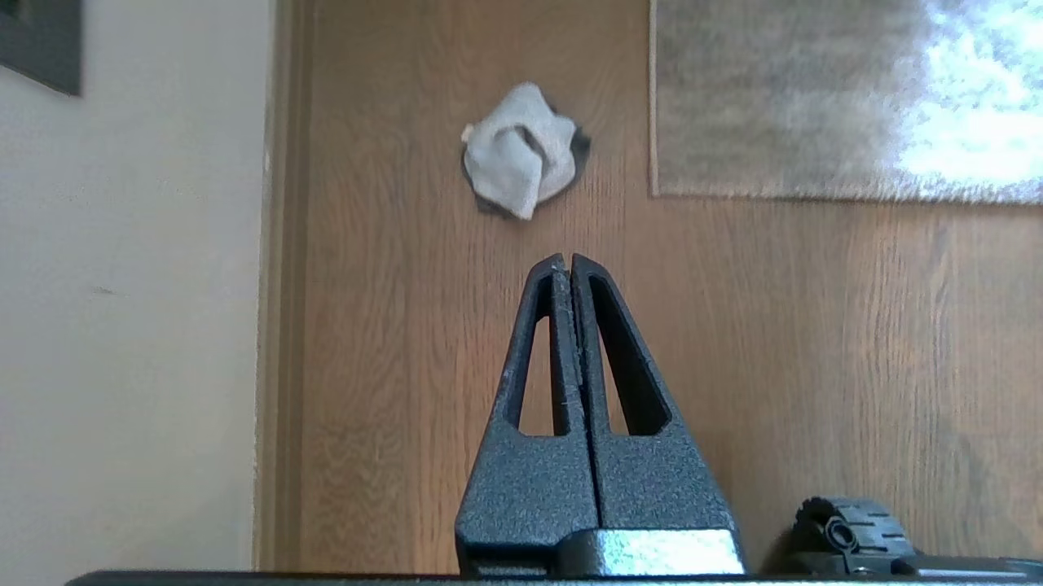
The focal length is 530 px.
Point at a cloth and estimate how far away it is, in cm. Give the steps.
Position in the image: (519, 161)
Endpoints: (488, 116), (556, 194)
Apparent size = sqrt((556 - 488)**2 + (194 - 116)**2) = 103 px
Real size ~ 11.1 cm
Distance = focal length * real size / apparent size = 530 * 11.1 / 103 = 57.1 cm
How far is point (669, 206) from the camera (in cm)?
62.0
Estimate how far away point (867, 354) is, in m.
0.616
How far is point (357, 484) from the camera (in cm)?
60.9
